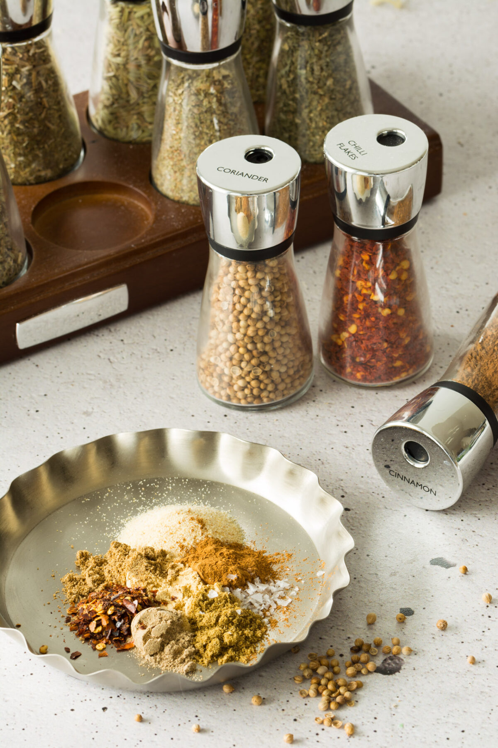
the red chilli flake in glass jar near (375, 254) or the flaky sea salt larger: The red chilli flake in glass jar.
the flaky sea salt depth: 49.7 centimetres.
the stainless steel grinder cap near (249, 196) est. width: 3.7 centimetres.
